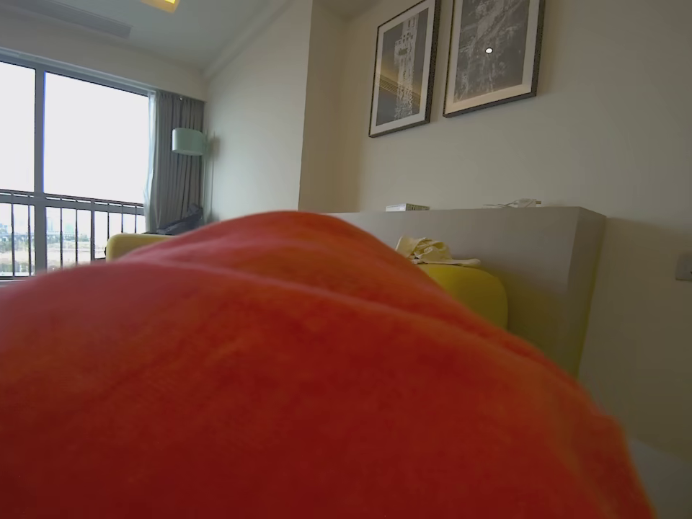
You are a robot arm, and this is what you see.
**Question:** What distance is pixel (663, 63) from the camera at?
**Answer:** About 1.03m.

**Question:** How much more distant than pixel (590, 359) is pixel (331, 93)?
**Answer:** About 0.96m.

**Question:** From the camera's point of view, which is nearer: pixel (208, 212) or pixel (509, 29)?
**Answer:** Pixel (509, 29).

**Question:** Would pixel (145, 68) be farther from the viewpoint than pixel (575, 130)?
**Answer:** Yes.

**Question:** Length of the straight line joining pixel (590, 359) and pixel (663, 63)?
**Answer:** About 0.87m.

